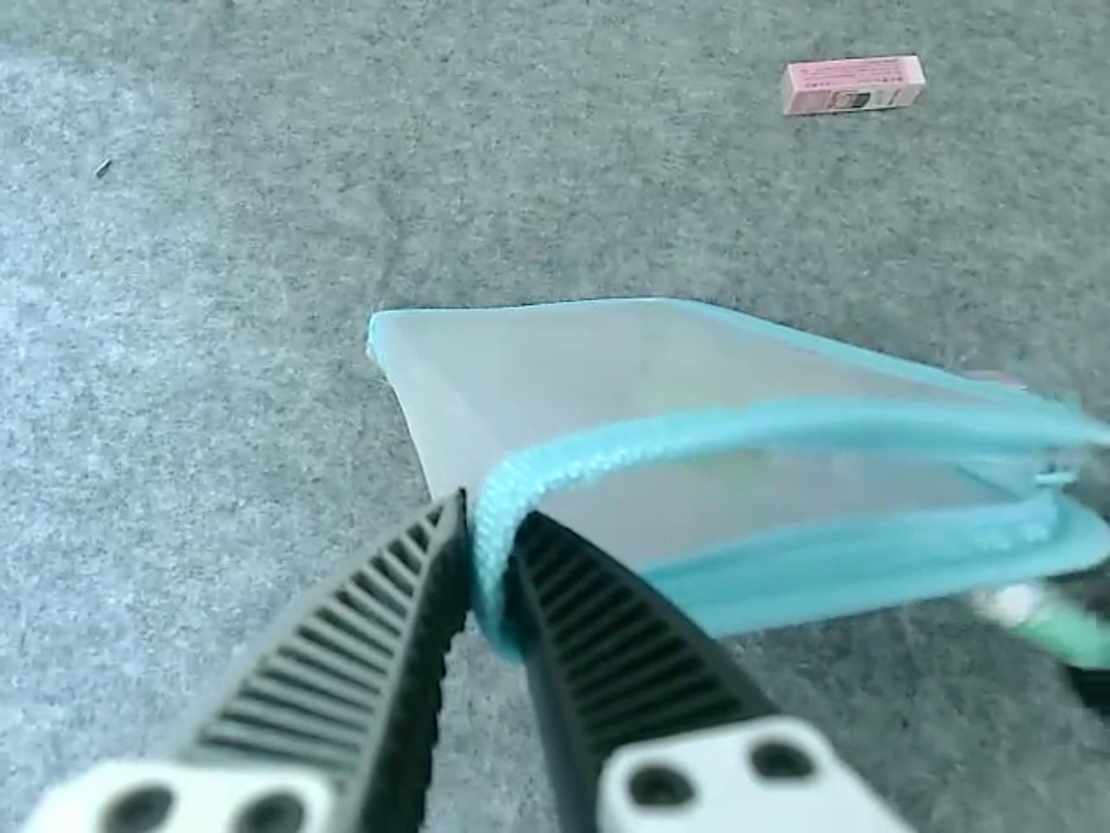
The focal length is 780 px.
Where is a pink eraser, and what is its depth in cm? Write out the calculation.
Location: (850, 85)
Opposite edges: (782, 90), (922, 80)
Apparent size = sqrt((922 - 782)^2 + (90 - 80)^2) = 140 px
Actual size: about 5.8 cm
Distance = focal length * actual size / apparent size = 780 * 5.8 / 140 = 32.3 cm
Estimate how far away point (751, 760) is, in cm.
7.7
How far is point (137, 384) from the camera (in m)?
0.305
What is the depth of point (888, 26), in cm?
35.3
